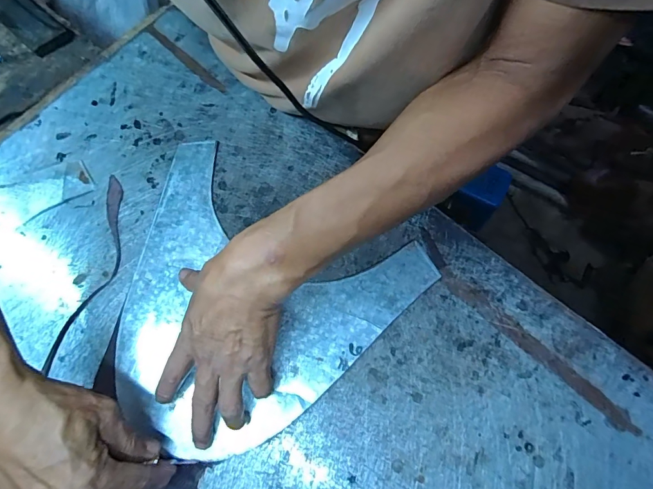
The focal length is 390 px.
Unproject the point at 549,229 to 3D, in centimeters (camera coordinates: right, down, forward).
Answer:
(79.4, -5.7, 148.7)

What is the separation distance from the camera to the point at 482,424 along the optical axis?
35.6 cm

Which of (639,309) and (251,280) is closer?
(251,280)

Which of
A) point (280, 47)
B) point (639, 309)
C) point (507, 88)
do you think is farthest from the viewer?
point (639, 309)

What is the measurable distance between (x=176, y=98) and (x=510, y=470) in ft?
1.641

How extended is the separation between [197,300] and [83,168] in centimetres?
24.7

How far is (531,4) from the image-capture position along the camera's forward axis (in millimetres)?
216

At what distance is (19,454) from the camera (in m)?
0.225

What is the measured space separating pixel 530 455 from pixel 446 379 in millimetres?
85

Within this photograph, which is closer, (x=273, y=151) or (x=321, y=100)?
(x=321, y=100)

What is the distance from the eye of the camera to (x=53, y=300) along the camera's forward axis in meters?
0.363

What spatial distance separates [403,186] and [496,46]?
10.4 cm

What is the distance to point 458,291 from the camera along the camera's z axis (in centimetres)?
39.6

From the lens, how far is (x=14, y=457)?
225mm

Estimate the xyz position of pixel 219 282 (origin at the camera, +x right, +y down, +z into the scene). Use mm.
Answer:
(-78, 27, 279)

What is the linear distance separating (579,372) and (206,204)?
38.8 centimetres

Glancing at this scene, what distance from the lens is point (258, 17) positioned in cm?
26.9

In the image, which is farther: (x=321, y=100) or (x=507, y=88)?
(x=321, y=100)

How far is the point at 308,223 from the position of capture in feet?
0.888

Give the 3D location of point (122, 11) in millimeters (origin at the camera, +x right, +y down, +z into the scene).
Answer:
(-560, -638, 1022)

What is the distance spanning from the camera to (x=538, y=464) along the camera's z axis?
0.347 meters

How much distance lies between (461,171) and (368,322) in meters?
0.169

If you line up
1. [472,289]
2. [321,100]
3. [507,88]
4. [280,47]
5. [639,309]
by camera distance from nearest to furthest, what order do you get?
[507,88] → [280,47] → [321,100] → [472,289] → [639,309]
